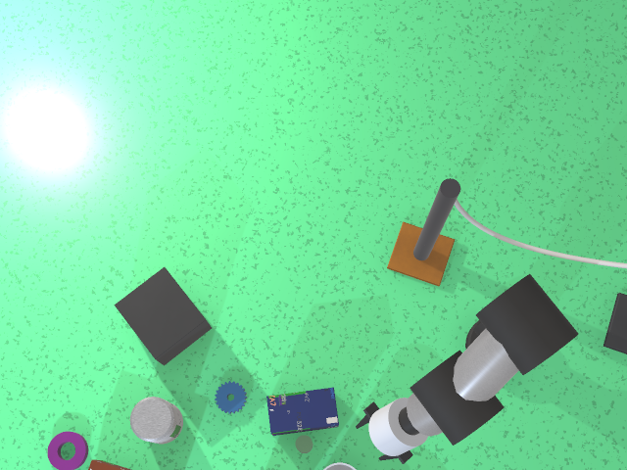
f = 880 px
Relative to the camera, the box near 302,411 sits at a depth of 1.51 m.
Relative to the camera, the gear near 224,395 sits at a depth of 1.58 m.
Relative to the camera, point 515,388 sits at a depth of 1.59 m.
